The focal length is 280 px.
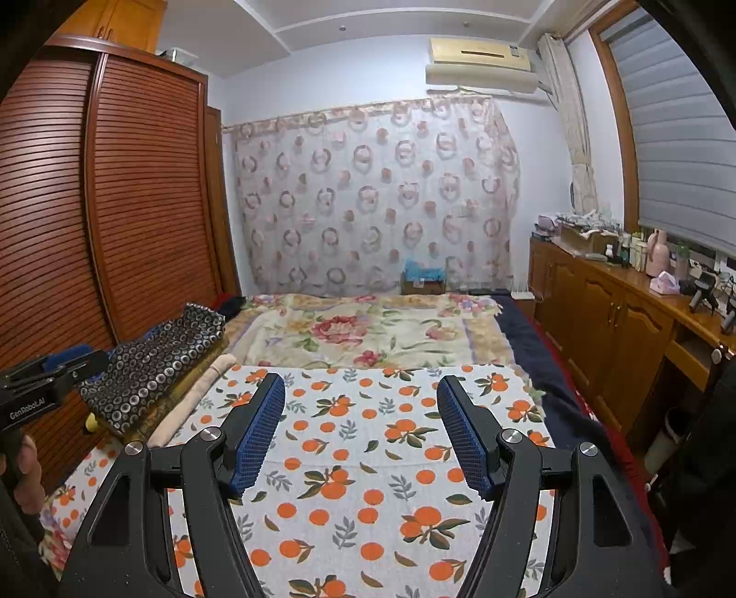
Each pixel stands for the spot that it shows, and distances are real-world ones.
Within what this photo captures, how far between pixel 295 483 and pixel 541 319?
2099 millimetres

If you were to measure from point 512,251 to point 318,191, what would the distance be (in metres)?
1.586

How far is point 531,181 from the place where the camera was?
1.737m

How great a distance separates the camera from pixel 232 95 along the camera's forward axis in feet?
5.900

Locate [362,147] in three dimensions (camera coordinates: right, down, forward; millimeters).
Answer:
(15, -1175, 1874)

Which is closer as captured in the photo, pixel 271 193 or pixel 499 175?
pixel 499 175

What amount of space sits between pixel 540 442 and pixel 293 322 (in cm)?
120.9

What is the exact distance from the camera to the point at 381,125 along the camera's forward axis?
1790 mm

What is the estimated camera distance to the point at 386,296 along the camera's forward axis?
5.029 feet

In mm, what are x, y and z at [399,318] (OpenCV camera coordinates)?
(181, 61, 1298)

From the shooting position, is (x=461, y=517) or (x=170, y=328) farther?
(x=170, y=328)

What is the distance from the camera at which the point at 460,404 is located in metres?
0.093

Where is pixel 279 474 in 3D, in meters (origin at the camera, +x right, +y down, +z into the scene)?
(-0.098, 0.206, 0.291)

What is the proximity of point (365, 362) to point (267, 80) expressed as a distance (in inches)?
93.31

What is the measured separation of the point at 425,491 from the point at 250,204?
236.0 centimetres

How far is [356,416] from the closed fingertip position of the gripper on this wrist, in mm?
293

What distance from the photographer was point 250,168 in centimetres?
201.5

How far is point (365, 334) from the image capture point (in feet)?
3.897

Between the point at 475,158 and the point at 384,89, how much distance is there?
2.838ft

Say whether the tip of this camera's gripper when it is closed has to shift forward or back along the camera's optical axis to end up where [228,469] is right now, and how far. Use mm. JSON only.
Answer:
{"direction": "back", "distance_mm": 66}

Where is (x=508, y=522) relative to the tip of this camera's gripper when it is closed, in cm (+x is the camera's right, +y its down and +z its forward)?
(3.2, 1.2, -8.6)

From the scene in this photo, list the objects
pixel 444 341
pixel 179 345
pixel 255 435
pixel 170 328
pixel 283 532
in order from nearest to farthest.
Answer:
pixel 255 435 < pixel 283 532 < pixel 179 345 < pixel 170 328 < pixel 444 341

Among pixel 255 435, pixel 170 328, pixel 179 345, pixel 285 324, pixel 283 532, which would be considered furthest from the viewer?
pixel 285 324

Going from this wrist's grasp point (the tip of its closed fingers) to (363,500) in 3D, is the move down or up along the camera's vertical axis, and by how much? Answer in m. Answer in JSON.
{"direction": "down", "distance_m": 0.178}

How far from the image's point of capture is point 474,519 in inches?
8.43

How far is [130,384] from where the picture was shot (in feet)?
1.067

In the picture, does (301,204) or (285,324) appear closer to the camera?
(285,324)
